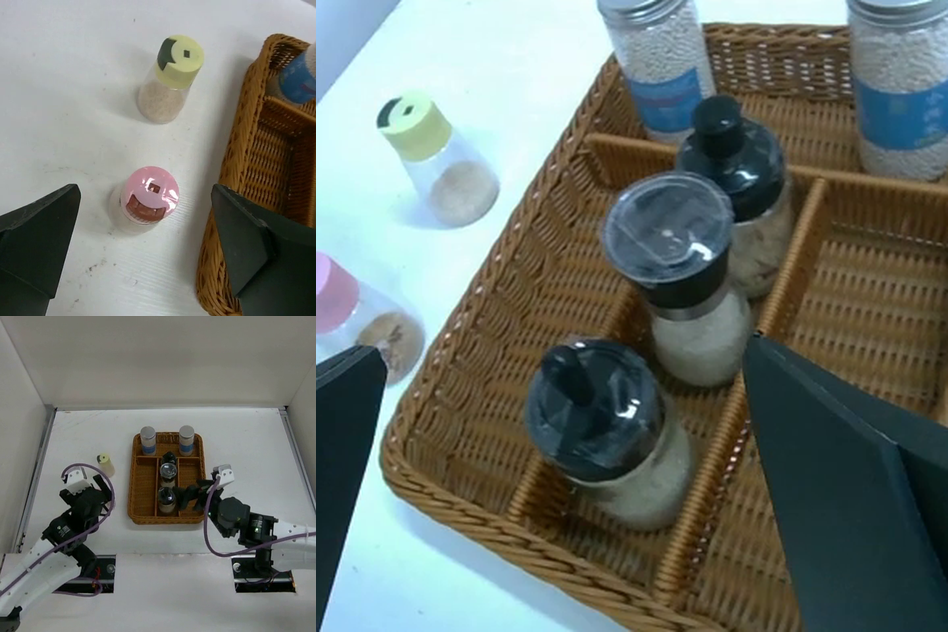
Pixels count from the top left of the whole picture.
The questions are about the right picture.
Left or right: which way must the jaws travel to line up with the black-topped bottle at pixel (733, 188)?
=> right
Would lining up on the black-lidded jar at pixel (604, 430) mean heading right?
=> Yep
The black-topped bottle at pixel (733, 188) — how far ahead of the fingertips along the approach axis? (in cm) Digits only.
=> 16
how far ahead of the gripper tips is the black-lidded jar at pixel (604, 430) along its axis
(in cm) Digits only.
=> 4
